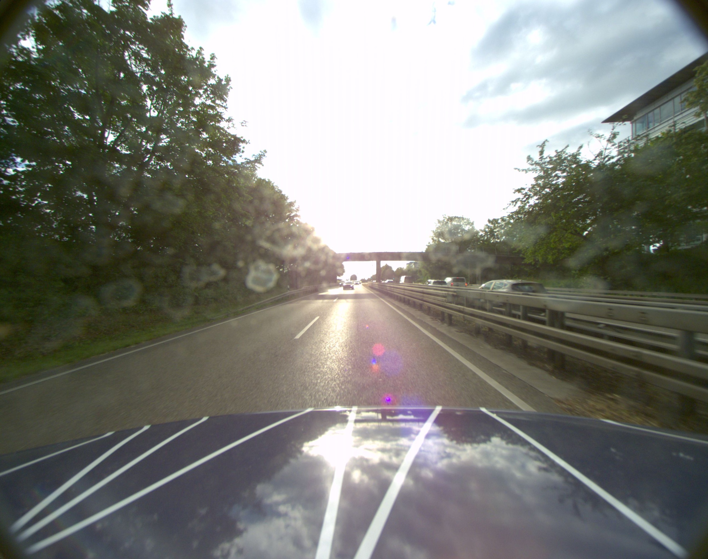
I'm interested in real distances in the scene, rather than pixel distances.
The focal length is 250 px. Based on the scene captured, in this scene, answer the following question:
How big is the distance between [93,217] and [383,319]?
1304cm

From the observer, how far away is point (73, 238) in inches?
387

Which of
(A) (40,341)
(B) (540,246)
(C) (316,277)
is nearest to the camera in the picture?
(A) (40,341)

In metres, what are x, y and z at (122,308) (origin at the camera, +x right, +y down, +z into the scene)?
(-10.03, 1.14, 10.72)

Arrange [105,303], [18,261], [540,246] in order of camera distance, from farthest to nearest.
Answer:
1. [540,246]
2. [105,303]
3. [18,261]

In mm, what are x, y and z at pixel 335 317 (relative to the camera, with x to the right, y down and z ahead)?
(-914, 1571, 11134)

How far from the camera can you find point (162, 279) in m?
13.8

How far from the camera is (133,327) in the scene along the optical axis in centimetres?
1015

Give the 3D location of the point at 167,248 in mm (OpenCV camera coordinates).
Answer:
(-11035, -1982, 14594)

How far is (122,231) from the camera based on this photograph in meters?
11.6

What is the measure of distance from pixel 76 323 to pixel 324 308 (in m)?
10.1

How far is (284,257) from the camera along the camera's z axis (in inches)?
1420

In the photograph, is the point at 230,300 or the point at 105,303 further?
the point at 230,300

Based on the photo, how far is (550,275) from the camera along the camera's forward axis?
3227 centimetres

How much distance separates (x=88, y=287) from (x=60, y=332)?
2781 millimetres

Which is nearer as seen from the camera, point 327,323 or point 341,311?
point 327,323

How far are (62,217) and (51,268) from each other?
85.9 inches

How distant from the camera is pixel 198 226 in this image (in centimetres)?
1296

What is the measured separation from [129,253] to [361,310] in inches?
459

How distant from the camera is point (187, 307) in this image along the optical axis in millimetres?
14388

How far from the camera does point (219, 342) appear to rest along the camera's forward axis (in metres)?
7.04

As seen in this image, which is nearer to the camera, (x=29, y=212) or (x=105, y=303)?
(x=29, y=212)

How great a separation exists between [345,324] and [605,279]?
65.3ft
